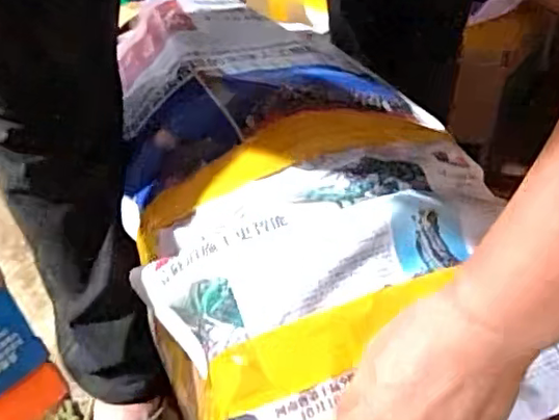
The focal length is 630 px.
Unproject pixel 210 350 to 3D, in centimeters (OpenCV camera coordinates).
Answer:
(-4.5, 9.3, 41.9)

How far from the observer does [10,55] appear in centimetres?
46.6

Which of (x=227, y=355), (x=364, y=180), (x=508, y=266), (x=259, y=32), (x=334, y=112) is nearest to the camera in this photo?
(x=508, y=266)

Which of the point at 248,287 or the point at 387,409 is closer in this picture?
the point at 387,409

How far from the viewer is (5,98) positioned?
0.469 metres

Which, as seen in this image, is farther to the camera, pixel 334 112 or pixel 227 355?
pixel 334 112

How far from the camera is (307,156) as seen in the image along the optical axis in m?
0.499

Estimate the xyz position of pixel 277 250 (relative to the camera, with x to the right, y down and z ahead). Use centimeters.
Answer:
(-0.1, 2.7, 42.5)

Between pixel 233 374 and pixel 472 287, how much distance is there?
0.528 ft

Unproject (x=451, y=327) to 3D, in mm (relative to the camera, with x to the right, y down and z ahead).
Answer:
(90, 62, 327)

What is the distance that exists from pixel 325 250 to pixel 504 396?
0.146m

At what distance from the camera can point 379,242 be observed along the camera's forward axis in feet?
1.446

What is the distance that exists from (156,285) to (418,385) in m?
0.194

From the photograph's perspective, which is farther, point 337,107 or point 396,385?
point 337,107

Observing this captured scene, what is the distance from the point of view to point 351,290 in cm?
42.7

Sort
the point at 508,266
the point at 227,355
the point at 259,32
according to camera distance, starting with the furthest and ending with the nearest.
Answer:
1. the point at 259,32
2. the point at 227,355
3. the point at 508,266

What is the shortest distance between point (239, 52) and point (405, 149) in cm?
17.9

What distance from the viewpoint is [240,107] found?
53.2 cm

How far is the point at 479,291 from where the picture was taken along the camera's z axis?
1.053 feet

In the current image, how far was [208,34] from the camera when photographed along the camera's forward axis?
1.996 feet

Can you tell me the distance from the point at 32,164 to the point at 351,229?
0.250m

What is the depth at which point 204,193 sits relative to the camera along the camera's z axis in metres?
0.494

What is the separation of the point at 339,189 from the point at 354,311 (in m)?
0.097
